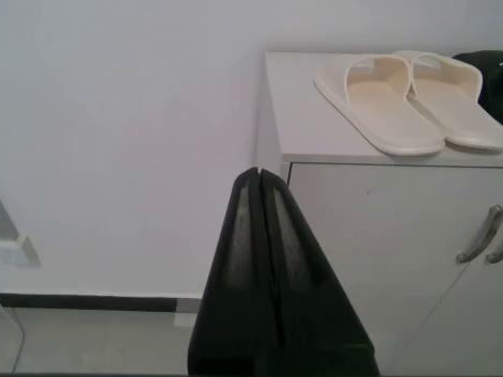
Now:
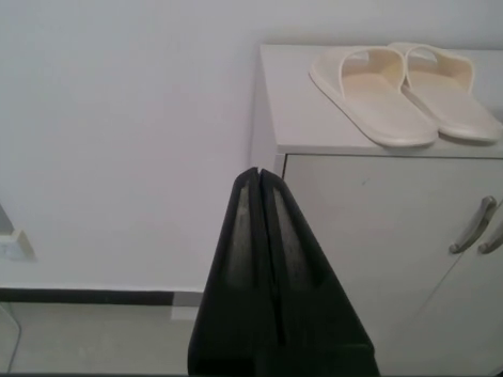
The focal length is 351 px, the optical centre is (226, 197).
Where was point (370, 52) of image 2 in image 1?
[375, 60]
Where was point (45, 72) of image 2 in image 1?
[51, 79]
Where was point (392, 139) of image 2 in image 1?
[398, 148]
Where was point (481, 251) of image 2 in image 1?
[488, 260]
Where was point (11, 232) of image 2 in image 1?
[15, 237]
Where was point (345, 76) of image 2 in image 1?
[350, 84]
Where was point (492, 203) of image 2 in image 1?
[500, 212]
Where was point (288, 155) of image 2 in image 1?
[293, 164]
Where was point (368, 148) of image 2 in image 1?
[374, 157]
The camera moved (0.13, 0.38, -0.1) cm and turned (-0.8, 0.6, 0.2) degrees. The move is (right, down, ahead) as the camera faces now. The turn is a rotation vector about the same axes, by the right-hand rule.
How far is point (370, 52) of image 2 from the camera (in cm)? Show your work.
In image 1: (375, 60)
Lens distortion: small
With the camera's turn undone = (375, 60) rotated by (0.8, -0.6, -0.2) degrees = (371, 54)
Parallax in y = 54 - 52 = 2 px, too small to triangulate
Depth by eye ≈ 41.1 cm
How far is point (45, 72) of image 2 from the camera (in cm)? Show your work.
In image 1: (51, 79)
Lens distortion: small
With the camera's turn undone = (51, 79) rotated by (0.8, -0.6, -0.2) degrees = (45, 73)
Parallax in y = 73 - 72 = 1 px, too small to triangulate
Depth by eye ≈ 61.9 cm
